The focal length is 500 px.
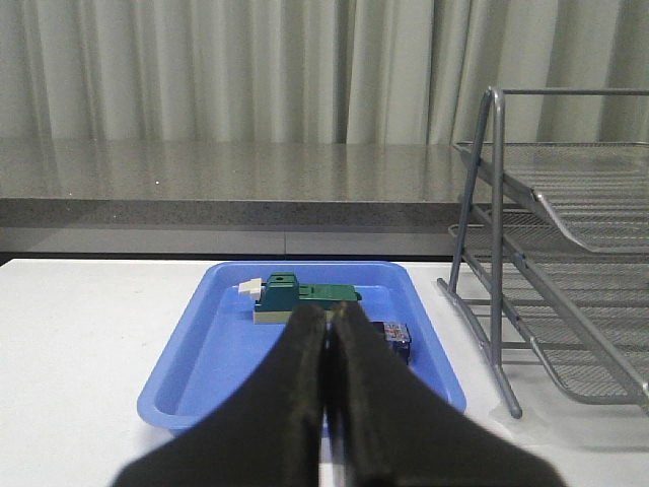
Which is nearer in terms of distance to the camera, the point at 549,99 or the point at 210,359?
the point at 210,359

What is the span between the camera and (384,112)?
131.7cm

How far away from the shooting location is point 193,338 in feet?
1.661

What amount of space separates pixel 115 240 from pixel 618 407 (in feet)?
2.201

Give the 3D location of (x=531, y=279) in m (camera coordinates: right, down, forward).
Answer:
(0.173, 0.049, 0.418)

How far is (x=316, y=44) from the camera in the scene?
4.184 ft

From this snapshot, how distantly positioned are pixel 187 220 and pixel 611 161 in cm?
60.4

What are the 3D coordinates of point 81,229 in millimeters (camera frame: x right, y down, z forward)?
(-364, 13, 750)

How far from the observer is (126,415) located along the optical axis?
42.4 cm

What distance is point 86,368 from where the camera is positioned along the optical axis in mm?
490

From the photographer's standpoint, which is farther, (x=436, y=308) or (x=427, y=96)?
(x=427, y=96)

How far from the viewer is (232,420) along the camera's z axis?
0.071 meters

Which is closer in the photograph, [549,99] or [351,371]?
[351,371]

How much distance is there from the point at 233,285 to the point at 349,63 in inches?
32.39

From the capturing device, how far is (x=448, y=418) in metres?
0.070

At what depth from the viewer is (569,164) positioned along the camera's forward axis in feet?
2.224

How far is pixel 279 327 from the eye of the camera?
56.2cm

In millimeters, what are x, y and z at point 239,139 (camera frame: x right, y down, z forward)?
(-232, -222, 1354)

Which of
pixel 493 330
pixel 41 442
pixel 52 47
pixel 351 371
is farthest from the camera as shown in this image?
pixel 52 47

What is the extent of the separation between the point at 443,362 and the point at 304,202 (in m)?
0.354

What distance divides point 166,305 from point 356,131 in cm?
84.4

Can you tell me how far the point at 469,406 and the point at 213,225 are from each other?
455 millimetres

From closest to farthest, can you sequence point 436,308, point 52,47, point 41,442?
point 41,442, point 436,308, point 52,47
